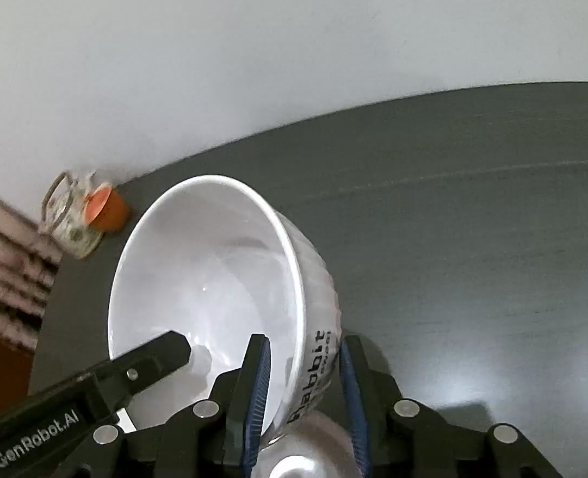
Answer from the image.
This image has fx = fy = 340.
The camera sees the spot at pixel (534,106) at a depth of 31.5 cm.
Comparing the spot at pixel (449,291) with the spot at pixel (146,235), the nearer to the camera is the spot at pixel (146,235).
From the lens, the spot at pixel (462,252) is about 28.0 cm away.
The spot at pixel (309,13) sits 33.5 cm from the camera.
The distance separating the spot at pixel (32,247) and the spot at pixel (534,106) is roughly 128.2 cm.
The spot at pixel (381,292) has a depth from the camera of 29.7 cm.
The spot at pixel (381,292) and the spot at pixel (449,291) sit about 6.3 cm from each other.
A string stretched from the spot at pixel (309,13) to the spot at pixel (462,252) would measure 31.8 cm.
